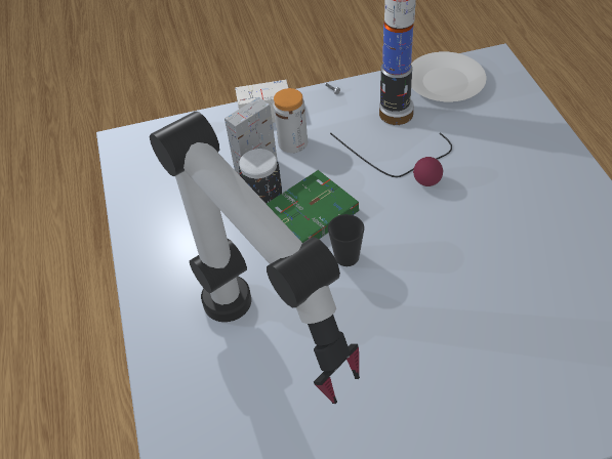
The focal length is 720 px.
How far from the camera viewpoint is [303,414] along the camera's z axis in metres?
1.29

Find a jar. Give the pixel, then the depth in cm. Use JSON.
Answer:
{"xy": [261, 173], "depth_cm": 153.7}

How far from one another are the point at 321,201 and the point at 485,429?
596 mm

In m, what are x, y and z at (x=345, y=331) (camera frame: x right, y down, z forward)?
(0.077, 0.197, 1.391)

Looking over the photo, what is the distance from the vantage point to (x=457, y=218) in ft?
5.10

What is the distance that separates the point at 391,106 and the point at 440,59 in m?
0.28

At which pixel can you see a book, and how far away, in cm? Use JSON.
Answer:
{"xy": [313, 206], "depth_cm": 156.4}

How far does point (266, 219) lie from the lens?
1.05m

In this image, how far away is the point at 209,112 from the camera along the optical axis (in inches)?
72.07

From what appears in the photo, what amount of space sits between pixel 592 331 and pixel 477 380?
0.25 meters

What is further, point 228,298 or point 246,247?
point 246,247

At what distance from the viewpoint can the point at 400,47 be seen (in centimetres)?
159.2

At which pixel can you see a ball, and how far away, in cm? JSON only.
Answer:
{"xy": [427, 171], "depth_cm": 157.2}

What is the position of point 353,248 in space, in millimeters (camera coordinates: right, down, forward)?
(94, 38, 1436)

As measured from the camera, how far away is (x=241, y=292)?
4.669ft

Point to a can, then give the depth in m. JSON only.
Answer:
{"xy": [397, 49], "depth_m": 1.596}

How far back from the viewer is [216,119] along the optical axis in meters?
1.81

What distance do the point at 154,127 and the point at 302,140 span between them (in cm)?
38.7

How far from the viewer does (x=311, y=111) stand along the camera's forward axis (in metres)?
1.81
